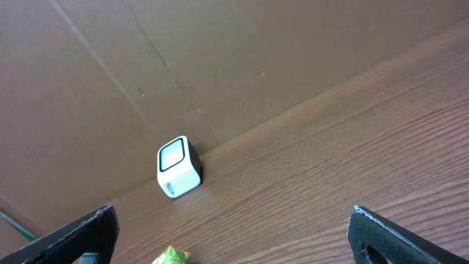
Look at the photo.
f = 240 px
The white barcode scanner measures 10.8 centimeters across.
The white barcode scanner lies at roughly 52.9 centimeters from the camera.
